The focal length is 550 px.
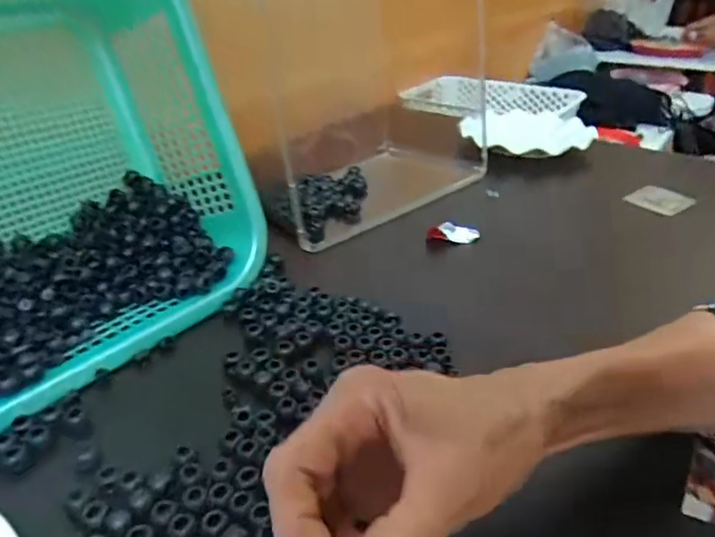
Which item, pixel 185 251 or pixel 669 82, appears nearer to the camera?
pixel 185 251

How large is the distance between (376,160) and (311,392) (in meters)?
0.445

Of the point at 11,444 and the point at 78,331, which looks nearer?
the point at 11,444

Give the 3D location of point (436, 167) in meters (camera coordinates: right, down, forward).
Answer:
(0.106, -0.137, 0.737)

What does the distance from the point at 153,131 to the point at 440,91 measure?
2.527ft

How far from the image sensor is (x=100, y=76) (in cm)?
47.4

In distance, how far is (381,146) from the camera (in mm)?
751

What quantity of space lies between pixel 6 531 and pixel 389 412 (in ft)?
0.648

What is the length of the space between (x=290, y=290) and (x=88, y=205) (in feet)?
0.608

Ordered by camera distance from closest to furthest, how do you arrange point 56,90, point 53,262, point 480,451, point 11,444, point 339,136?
point 480,451 → point 11,444 → point 53,262 → point 56,90 → point 339,136

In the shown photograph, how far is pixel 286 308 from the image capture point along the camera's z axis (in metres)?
0.436

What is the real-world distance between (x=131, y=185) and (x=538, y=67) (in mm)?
1419

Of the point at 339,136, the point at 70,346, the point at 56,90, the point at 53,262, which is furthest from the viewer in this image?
the point at 339,136

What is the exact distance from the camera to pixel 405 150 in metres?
0.745

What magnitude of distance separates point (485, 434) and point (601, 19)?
2.425m

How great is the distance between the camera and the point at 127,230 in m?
0.470

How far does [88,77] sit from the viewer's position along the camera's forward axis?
47.7 centimetres

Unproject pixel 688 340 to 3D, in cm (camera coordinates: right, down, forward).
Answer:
(17.3, 3.8, 28.6)

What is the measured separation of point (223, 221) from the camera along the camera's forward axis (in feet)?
1.590

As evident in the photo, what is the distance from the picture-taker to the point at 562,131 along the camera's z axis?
0.818m

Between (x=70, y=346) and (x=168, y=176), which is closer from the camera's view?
(x=70, y=346)

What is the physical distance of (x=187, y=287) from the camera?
448mm

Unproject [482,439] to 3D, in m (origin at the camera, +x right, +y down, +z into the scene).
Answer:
(0.047, 0.064, 0.206)
